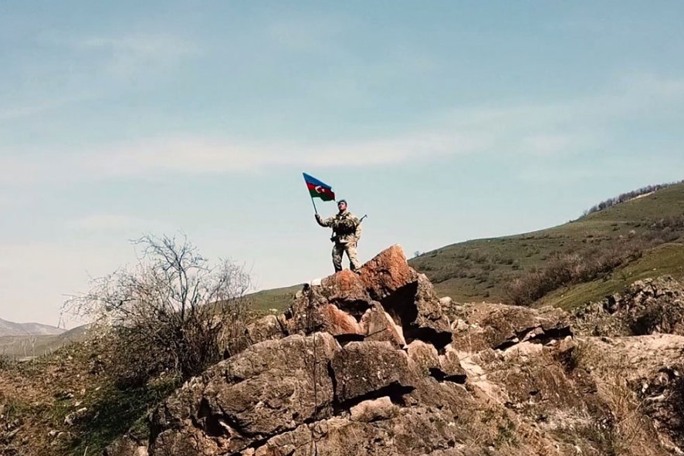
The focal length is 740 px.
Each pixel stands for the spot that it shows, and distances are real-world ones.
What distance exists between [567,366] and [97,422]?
12.9 m

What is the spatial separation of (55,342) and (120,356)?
14.7 meters

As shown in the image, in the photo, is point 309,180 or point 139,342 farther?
point 139,342

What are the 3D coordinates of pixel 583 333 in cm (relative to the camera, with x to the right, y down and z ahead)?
(809, 355, 2494)

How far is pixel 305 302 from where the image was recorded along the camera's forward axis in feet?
52.1

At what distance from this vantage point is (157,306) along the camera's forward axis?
786 inches

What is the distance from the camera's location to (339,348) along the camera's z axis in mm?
14999

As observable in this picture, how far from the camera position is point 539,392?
56.3 ft

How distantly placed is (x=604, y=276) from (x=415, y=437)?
34.1 meters

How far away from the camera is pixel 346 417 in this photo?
14264mm

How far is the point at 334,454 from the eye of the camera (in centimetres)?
1356

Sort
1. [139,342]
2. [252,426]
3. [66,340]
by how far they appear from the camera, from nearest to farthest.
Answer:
[252,426] < [139,342] < [66,340]

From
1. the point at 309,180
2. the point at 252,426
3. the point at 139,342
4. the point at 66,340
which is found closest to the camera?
the point at 252,426

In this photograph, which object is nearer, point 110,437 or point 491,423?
point 491,423

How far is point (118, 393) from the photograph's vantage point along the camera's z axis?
2251cm

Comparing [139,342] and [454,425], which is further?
[139,342]

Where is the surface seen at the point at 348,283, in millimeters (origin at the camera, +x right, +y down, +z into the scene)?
(141, 1199, 16031)

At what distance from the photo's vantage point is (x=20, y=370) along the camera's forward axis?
84.0 ft

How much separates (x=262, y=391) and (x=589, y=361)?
9.14 m

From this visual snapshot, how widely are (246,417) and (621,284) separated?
2807 centimetres

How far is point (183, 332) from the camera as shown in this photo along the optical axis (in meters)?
19.4

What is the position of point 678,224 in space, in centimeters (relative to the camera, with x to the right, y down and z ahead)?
(3460, -31, 7650)

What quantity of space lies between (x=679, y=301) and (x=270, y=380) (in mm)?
16432
